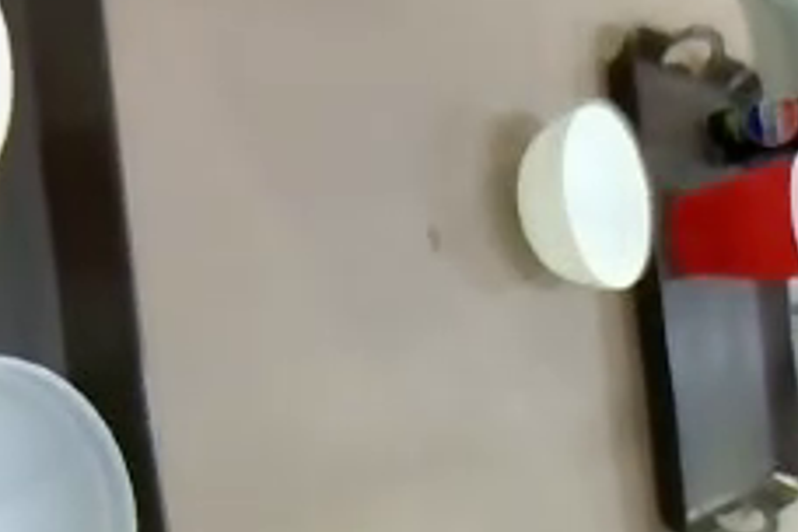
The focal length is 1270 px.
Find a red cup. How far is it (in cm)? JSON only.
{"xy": [764, 225], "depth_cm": 89.5}
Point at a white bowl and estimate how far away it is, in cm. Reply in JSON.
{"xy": [586, 194], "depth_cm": 73.2}
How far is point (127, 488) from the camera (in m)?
0.421
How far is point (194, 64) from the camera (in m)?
0.535
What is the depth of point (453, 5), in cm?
71.5
